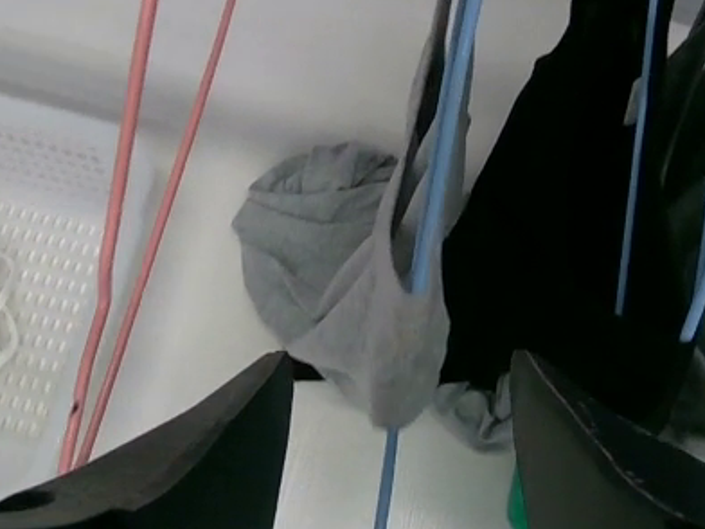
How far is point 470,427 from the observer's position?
0.528m

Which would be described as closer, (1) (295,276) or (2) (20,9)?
(1) (295,276)

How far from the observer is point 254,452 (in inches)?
4.44

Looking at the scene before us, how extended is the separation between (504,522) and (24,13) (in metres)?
0.594

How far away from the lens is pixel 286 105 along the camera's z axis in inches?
24.56

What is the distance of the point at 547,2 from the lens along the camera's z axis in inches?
26.47

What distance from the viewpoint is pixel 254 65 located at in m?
0.634

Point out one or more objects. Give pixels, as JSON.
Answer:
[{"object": "blue hanger", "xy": [446, 116]}]

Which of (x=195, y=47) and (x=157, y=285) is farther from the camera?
(x=195, y=47)

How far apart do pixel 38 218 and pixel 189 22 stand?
219 millimetres

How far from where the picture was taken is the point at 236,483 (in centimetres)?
10.1

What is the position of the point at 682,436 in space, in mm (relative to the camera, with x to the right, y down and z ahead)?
(110, 57, 224)

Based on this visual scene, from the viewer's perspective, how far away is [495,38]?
25.94 inches

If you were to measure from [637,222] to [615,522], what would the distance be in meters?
0.228

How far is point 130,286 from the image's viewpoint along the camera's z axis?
0.573 m

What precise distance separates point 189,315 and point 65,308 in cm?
9.4

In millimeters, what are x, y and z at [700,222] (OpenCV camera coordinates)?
(150, -18, 292)

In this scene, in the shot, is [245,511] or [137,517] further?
[245,511]
